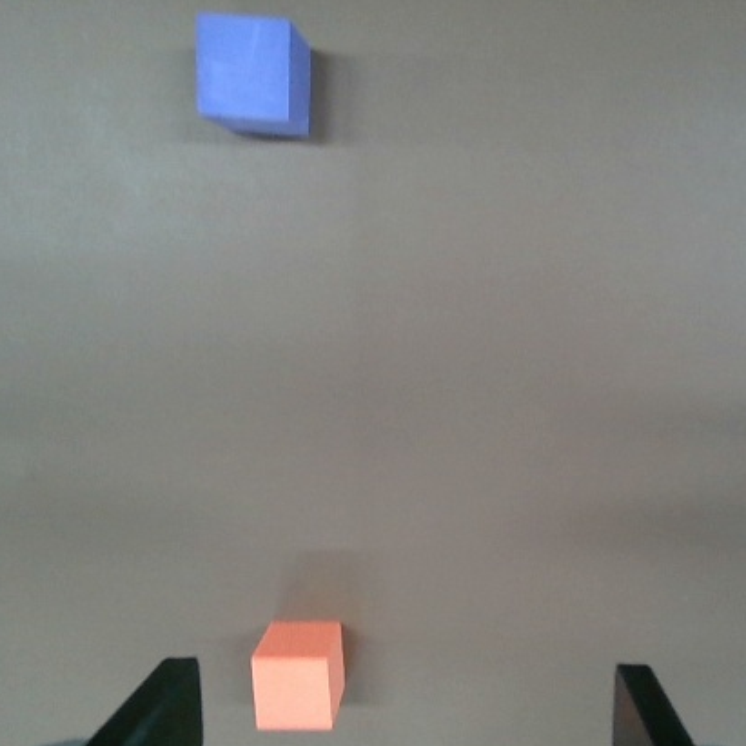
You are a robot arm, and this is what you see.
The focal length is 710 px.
Operator: To push the blue block at (251, 55) off the farther of the photo's left and right edges, which side of it do I poke, right or left?
Robot: left
Operator: Would the blue block at (251, 55) be on the right or left hand side of a person facing the camera head-on?
Robot: right
